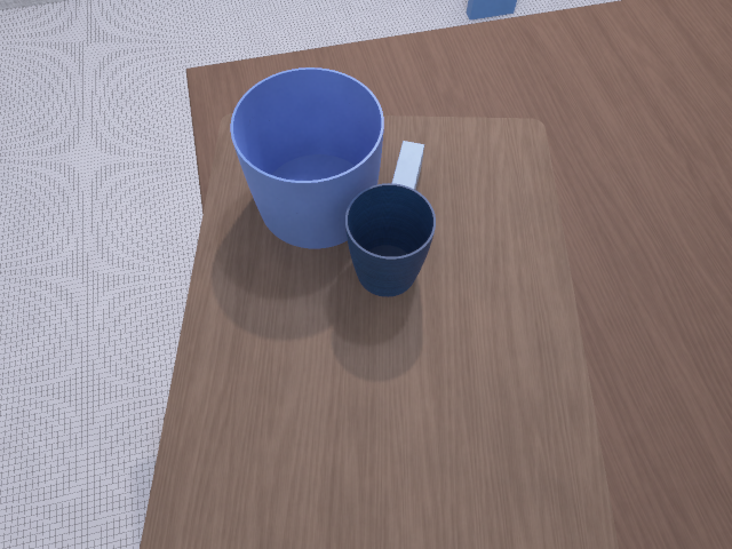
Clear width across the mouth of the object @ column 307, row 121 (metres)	0.133 m
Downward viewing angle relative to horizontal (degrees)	62 deg
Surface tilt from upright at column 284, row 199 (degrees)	2 deg
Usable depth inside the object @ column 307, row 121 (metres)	0.116 m
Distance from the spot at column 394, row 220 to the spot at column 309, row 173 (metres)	0.131 m
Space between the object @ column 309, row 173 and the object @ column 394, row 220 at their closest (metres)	0.007 m
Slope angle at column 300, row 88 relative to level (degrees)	88 deg
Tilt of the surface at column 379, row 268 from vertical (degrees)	3 deg
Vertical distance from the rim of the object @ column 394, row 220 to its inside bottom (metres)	0.090 m
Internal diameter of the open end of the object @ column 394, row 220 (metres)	0.075 m
